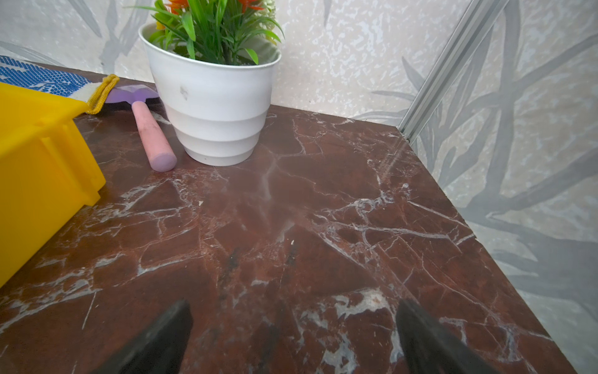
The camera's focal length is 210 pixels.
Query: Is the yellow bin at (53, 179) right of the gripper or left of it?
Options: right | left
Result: left
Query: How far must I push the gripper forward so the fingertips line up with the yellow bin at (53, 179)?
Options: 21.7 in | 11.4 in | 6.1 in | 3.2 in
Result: 3.2 in
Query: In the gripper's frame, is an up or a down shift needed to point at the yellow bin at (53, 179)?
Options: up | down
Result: up
